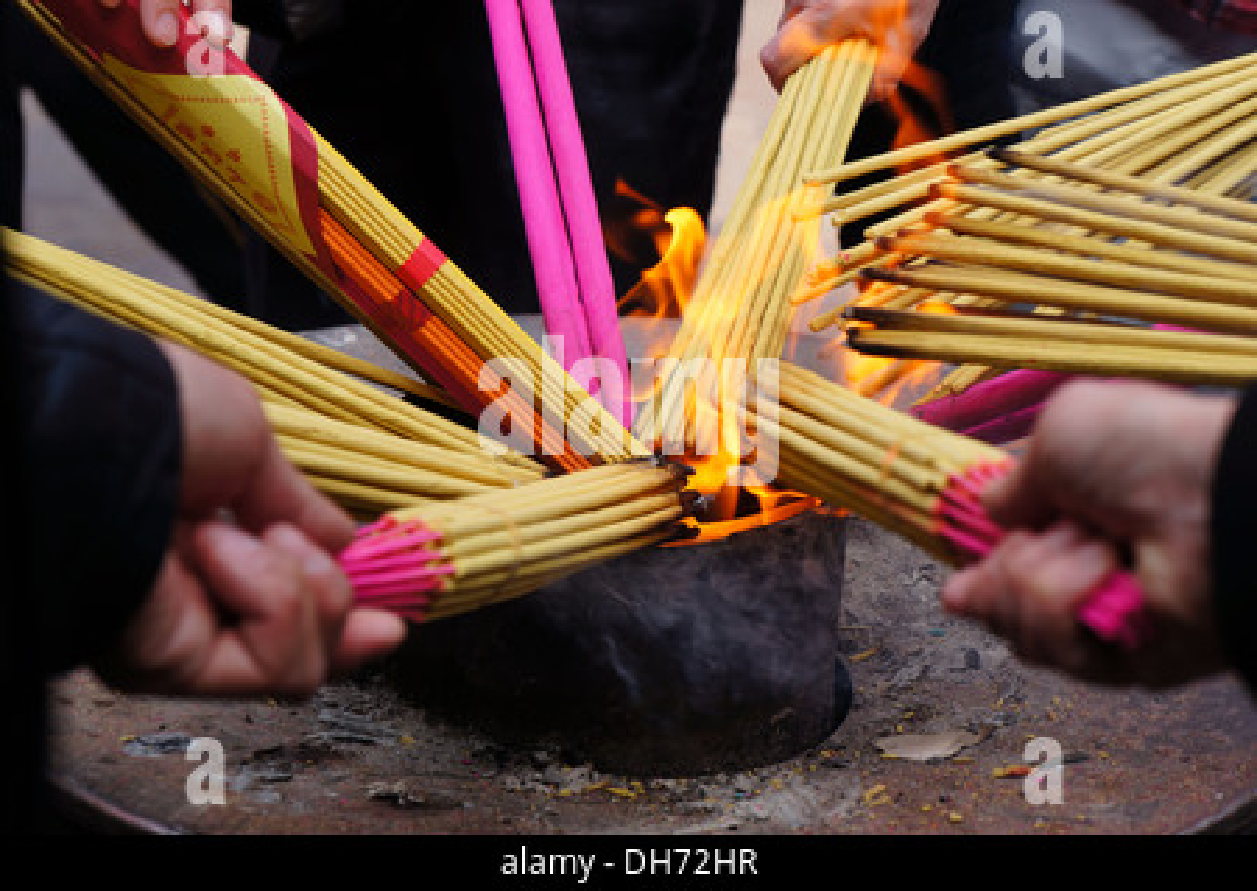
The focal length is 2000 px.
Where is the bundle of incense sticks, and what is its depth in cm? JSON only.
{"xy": [763, 236], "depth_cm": 106.3}
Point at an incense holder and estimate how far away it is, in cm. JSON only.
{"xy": [657, 654], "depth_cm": 99.5}
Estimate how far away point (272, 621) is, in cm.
76.1
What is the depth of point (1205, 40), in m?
1.404
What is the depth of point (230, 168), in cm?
102.9
